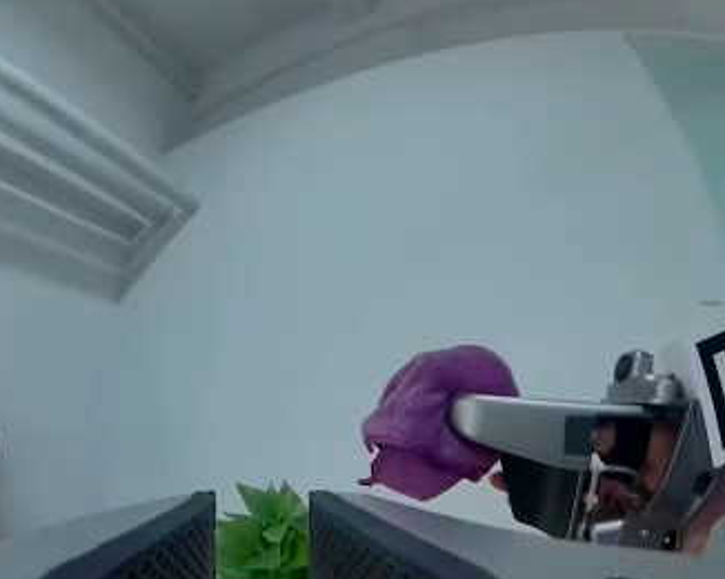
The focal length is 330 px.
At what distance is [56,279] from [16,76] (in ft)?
3.06

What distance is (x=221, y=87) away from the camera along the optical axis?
1991 mm

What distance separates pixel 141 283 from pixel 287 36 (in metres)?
1.84

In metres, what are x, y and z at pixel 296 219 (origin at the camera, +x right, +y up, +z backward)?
(-0.242, 0.272, -1.270)

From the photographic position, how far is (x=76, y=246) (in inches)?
50.69

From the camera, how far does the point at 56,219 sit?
1.19 metres

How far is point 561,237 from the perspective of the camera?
0.98 metres

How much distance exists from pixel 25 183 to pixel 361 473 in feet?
6.08

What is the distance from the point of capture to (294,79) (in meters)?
1.78

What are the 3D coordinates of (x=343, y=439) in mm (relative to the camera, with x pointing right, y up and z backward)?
(-42, -449, -957)

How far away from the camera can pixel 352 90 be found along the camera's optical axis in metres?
1.41

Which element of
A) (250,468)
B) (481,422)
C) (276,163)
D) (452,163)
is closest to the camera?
(481,422)

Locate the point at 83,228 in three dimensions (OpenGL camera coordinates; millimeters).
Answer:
(-1393, 364, -1335)

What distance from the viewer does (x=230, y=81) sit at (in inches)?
78.08

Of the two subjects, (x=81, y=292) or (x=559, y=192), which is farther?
(x=81, y=292)

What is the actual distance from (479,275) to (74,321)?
67.77 inches

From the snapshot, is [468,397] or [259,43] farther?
[259,43]

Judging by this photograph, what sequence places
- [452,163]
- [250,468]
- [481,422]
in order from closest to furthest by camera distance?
[481,422], [250,468], [452,163]

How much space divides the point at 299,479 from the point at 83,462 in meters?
1.15

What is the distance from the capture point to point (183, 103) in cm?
199.7

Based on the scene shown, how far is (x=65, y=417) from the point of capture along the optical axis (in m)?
1.07

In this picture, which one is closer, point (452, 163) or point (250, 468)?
point (250, 468)

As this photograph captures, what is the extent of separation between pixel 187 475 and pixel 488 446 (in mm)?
1293
